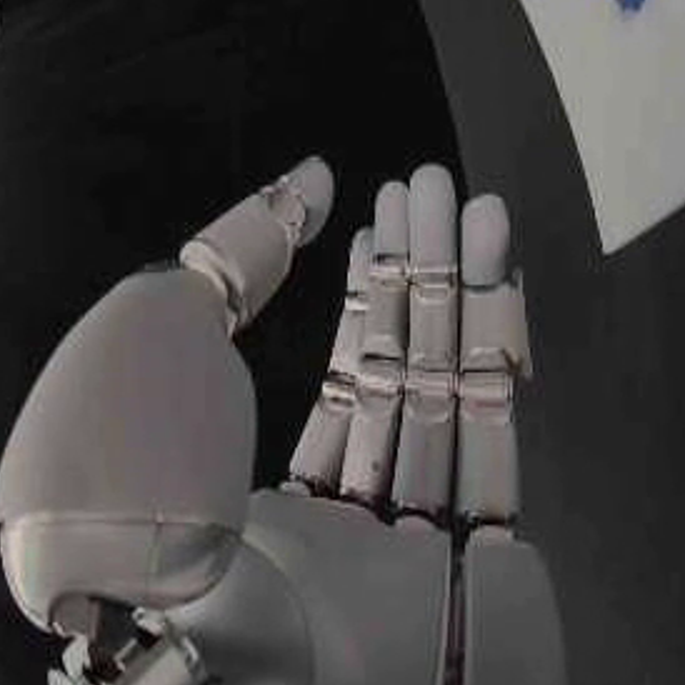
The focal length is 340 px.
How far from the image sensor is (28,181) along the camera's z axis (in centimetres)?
64.8

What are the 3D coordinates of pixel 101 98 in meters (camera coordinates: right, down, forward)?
(-0.670, -0.558, 0.701)

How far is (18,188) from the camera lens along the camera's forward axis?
0.642 m

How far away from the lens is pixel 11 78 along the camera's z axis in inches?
28.57

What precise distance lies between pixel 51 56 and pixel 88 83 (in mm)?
338

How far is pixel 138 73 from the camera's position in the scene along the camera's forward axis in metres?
0.714

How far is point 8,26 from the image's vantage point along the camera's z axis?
792 millimetres

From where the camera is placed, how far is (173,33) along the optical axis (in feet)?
2.424

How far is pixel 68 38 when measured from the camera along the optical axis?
75.3 cm

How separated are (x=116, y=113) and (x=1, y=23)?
4.365ft

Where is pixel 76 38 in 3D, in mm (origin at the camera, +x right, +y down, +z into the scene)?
(-906, -864, 751)

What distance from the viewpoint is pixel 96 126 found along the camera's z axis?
684 millimetres

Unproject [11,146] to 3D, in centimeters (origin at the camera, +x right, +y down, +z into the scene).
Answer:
(-104.9, -49.7, 66.8)

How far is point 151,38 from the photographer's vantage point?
2.424ft
